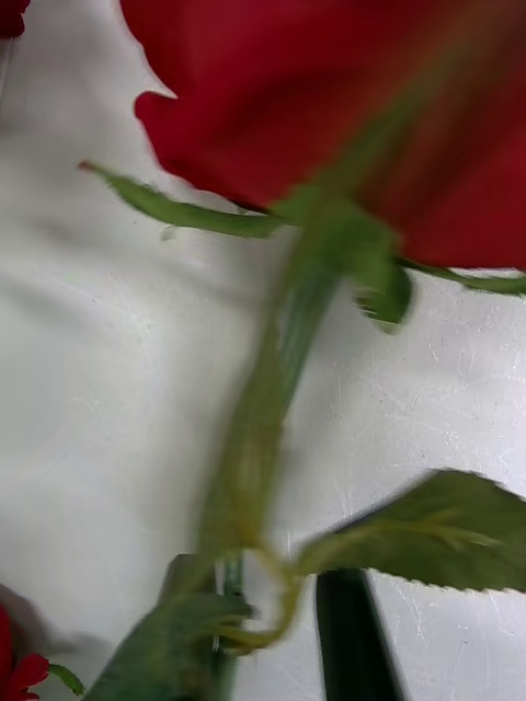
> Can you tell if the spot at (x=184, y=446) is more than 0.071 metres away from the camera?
Yes.
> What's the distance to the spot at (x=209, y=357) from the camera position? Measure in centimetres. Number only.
10.6
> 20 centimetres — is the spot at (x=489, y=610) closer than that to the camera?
Yes.
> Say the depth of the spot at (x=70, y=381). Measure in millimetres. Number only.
107
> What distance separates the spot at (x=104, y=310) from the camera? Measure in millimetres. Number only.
104
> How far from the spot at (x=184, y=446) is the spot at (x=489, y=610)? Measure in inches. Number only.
3.7
